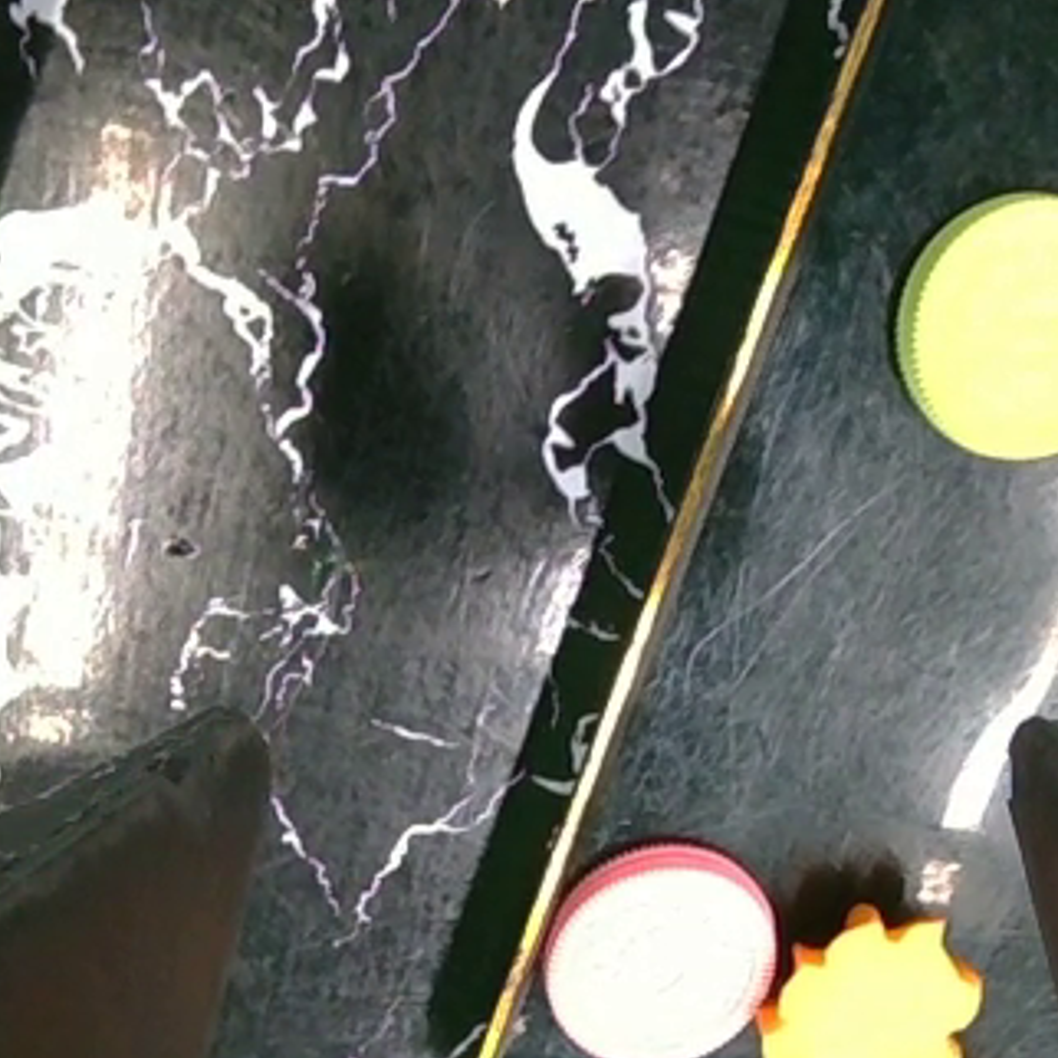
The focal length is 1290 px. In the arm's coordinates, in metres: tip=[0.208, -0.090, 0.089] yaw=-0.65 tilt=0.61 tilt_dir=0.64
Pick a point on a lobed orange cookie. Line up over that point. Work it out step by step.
Lobed orange cookie: at (865, 1023)
Spot straight below the gripper: (563, 555)
Offset right in the image: about 0.056 m
Offset up in the image: about -0.090 m
Image right, in the arm's axes = (cos(yaw), sin(yaw)) = (cos(-0.65), sin(-0.65)) = (0.796, -0.605)
Image up, in the arm's axes = (-sin(yaw), cos(yaw)) = (0.605, 0.796)
Move = offset right * image right + offset up * image up = 0.056 * (0.796, -0.605) + (-0.090) * (0.605, 0.796) = (-0.010, -0.106) m
New position = tip + move = (0.208, -0.090) + (-0.010, -0.106) = (0.198, -0.196) m
Length of the move = sqrt((-0.010)^2 + (-0.106)^2) = 0.106 m
Lined up to begin with (within 0.02 m)? 0.106 >= 0.02, so no
